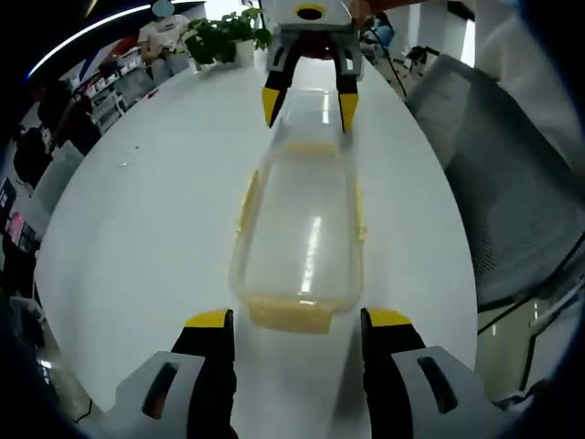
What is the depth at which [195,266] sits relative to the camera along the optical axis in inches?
6.48

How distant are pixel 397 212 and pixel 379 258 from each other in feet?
0.19

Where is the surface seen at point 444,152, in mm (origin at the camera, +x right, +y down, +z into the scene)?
(262, -120, 256)

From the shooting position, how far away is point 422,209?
0.18 m

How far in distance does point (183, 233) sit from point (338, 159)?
0.657 ft

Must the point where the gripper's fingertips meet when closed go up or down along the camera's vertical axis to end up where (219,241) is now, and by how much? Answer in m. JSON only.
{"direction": "up", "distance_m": 0.029}

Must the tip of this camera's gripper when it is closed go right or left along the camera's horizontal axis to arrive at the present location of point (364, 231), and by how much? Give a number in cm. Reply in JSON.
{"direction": "right", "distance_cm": 6.5}

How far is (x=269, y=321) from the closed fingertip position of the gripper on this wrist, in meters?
0.04

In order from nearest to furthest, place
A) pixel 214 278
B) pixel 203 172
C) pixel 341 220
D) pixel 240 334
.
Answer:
pixel 240 334 → pixel 214 278 → pixel 341 220 → pixel 203 172

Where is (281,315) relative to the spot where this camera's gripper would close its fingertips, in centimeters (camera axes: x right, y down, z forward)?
(-1.0, 2.5, 1.6)

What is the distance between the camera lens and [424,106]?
0.988 ft

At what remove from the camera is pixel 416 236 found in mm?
169

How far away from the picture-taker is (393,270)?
0.15m

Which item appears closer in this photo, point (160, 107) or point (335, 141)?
point (335, 141)

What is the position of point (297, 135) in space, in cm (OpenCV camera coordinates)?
(0.0, -12.0, 25.9)

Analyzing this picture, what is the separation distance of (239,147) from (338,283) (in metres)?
0.22

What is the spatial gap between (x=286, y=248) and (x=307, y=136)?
6.61 inches

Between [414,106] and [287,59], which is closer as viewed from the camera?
[287,59]

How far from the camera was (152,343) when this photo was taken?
0.395 ft

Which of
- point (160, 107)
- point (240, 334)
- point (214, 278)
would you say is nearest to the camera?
point (240, 334)

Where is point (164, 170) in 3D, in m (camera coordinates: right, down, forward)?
(-0.208, -0.078, 0.246)

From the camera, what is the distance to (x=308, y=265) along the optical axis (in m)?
0.16

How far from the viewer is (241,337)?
5.16 inches

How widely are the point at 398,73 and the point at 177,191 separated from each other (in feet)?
14.13

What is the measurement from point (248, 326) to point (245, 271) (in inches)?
1.89

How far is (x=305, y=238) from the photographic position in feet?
0.57

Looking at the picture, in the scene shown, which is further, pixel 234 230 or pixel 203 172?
pixel 203 172
